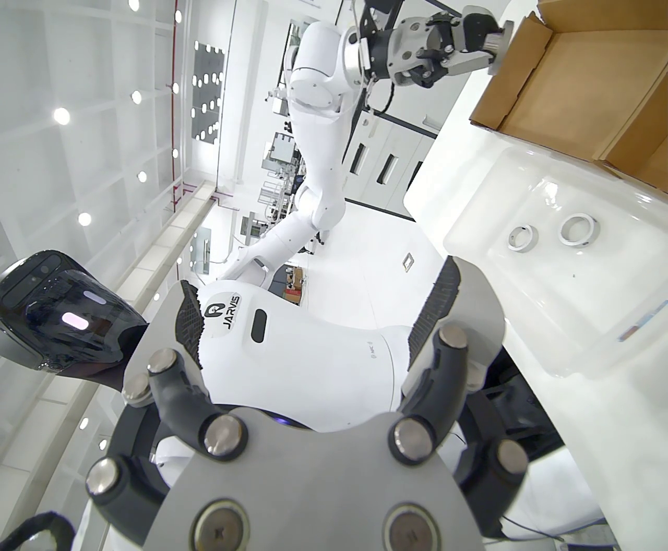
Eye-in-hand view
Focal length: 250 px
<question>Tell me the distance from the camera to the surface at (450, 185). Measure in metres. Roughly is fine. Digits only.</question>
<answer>0.7</answer>
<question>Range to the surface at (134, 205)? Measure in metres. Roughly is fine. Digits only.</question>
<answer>4.6</answer>
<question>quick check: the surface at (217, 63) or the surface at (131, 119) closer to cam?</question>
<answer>surface at (131, 119)</answer>
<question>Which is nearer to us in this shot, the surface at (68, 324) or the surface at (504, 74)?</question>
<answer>surface at (68, 324)</answer>
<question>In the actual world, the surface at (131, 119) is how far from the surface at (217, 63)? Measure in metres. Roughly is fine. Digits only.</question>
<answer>2.0</answer>
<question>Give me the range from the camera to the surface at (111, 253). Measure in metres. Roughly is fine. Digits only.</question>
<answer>4.2</answer>
